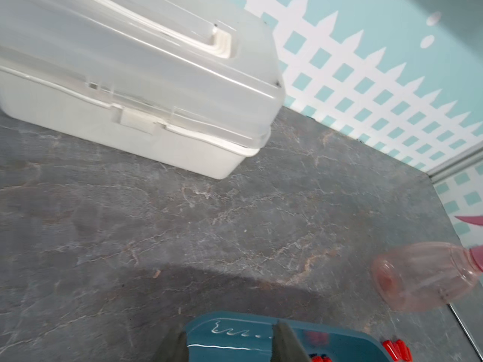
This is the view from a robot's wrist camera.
Relative to my gripper, is the pink bottle seen at (x=423, y=275) on the left or the right? Answer in JSON. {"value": "right"}
In the direction the gripper is pointing, how far off is the pink bottle seen at (x=423, y=275) (centimeters)? Answer in JSON. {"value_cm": 19.8}
